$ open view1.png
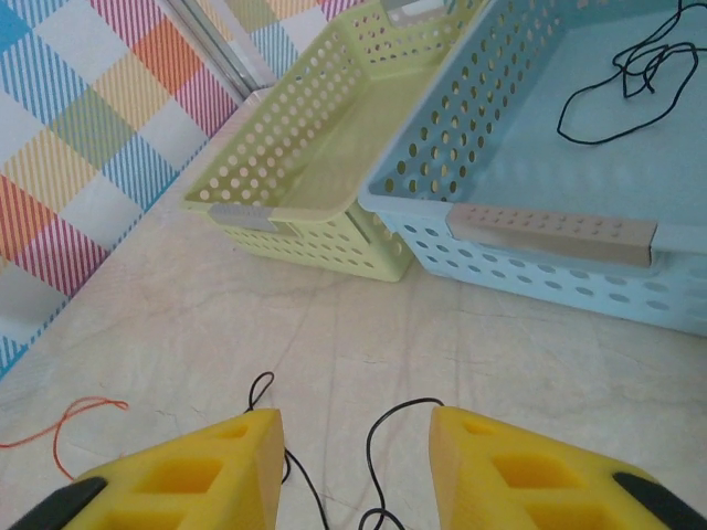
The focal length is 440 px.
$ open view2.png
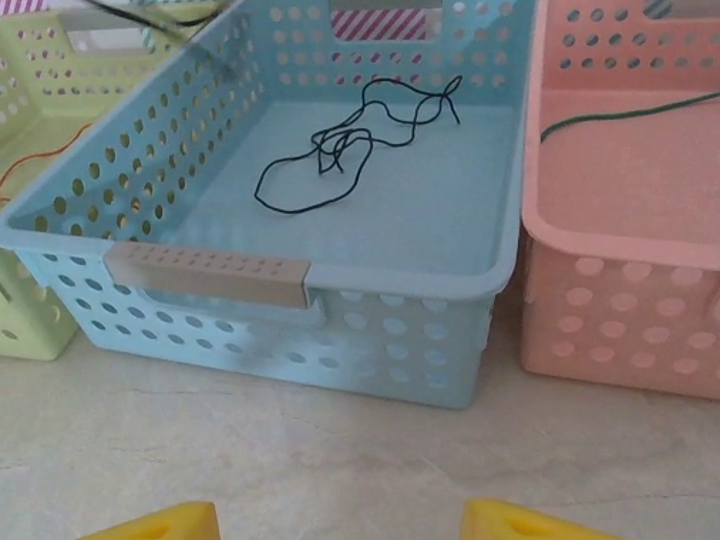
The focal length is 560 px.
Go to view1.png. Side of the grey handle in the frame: right.
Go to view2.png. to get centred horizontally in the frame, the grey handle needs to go right.
